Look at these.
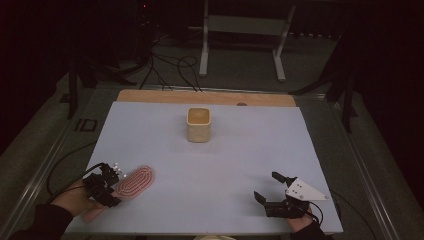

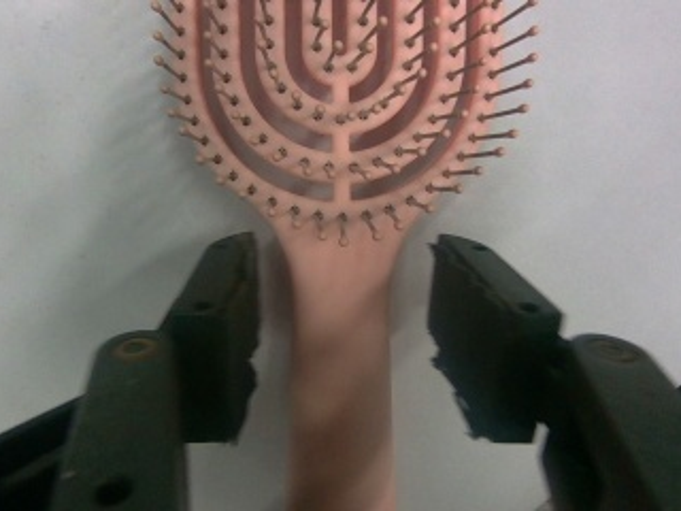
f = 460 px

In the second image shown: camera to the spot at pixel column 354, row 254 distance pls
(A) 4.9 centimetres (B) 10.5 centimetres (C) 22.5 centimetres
(B) 10.5 centimetres
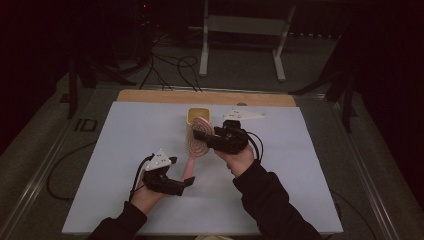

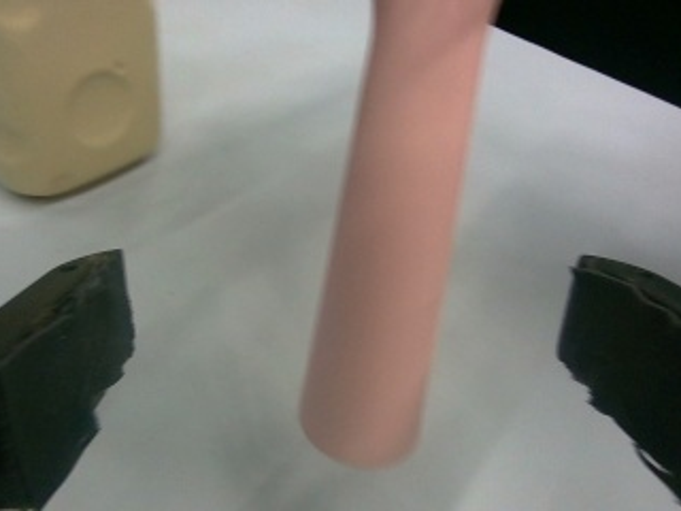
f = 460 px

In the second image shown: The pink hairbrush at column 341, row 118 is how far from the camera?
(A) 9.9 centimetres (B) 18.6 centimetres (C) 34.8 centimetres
(A) 9.9 centimetres
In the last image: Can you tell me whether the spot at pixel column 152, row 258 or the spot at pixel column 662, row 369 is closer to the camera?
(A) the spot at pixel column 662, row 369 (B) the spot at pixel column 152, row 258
(A) the spot at pixel column 662, row 369
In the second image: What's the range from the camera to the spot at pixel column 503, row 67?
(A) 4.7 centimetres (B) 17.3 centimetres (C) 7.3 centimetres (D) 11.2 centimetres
(D) 11.2 centimetres
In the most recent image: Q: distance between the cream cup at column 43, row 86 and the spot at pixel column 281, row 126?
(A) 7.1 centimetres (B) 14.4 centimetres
(B) 14.4 centimetres
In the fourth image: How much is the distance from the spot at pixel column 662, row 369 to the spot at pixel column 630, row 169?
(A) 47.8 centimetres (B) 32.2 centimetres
(B) 32.2 centimetres
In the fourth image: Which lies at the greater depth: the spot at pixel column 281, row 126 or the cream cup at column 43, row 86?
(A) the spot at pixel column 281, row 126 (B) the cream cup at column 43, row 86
(A) the spot at pixel column 281, row 126
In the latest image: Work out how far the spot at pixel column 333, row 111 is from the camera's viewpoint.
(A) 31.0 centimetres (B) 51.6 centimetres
(A) 31.0 centimetres
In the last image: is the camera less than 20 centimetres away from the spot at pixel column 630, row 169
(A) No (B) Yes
(A) No
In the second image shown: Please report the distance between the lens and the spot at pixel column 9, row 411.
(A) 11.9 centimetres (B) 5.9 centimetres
(A) 11.9 centimetres
